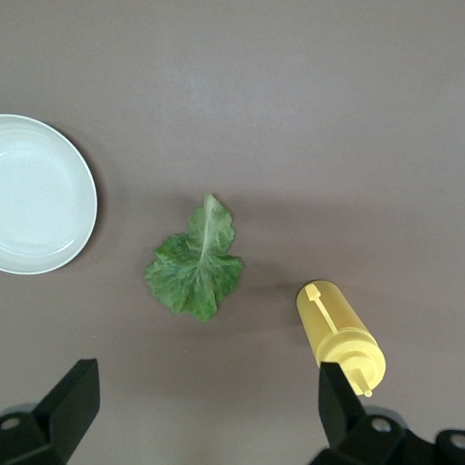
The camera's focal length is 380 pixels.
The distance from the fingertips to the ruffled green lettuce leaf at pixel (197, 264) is 323 mm.
